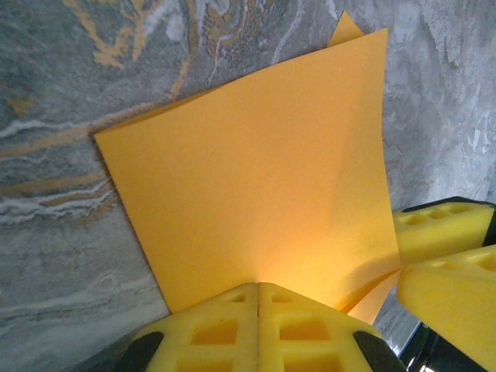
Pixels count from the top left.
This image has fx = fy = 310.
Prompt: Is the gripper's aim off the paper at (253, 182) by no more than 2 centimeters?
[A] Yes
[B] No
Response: [B]

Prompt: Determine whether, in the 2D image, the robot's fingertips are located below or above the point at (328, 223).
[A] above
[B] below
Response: [B]

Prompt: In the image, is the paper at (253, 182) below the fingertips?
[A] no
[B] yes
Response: [A]

